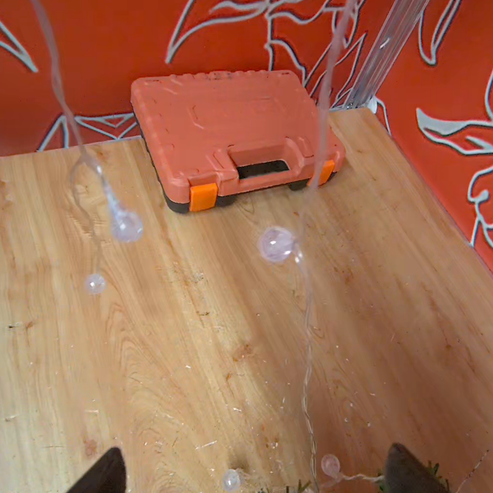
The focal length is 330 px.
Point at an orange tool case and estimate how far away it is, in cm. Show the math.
Location: (230, 126)
Opposite edges: (147, 146), (316, 132)
Apparent size = √((316 - 147)² + (146 - 132)²) = 170 px
Real size ≈ 24.0 cm
Distance = focal length × real size / apparent size = 330 × 24.0 / 170 = 46.6 cm
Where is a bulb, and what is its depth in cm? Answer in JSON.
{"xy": [278, 242], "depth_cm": 44.9}
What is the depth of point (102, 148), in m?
0.44
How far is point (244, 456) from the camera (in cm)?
32.6
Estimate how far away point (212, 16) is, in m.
0.43
